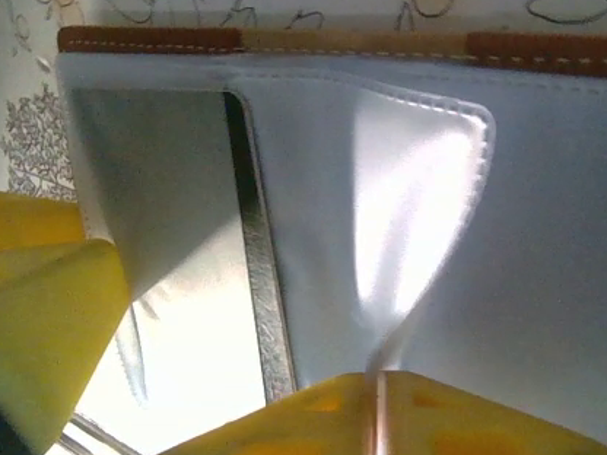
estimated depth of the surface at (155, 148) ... 0.127 m
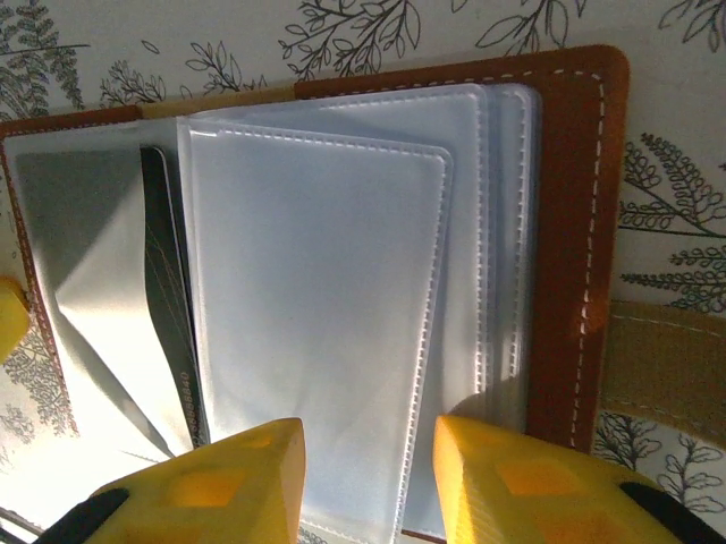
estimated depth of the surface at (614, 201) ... 0.072 m
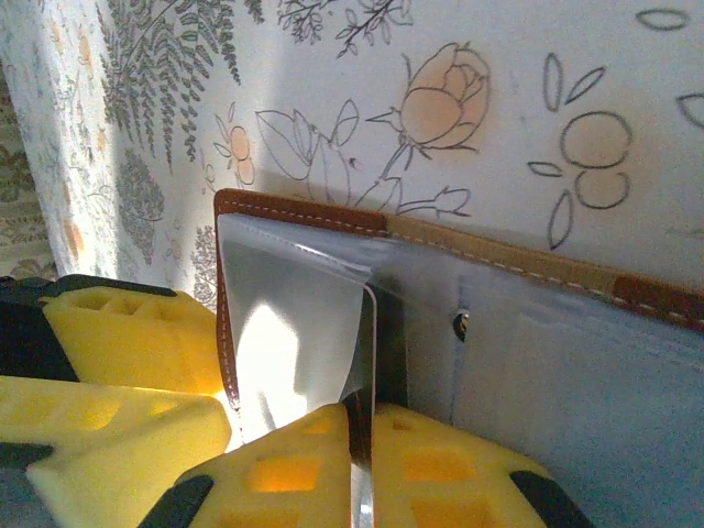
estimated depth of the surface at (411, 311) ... 0.083 m
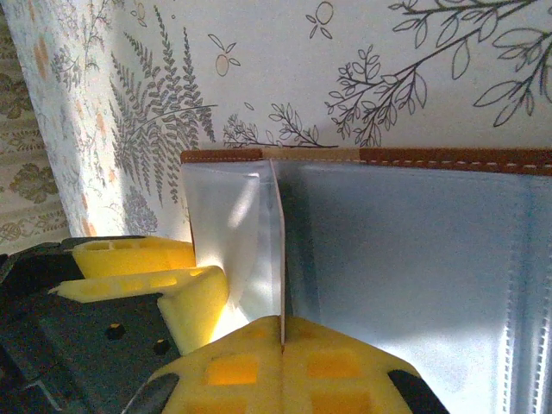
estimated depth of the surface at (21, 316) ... 0.107 m
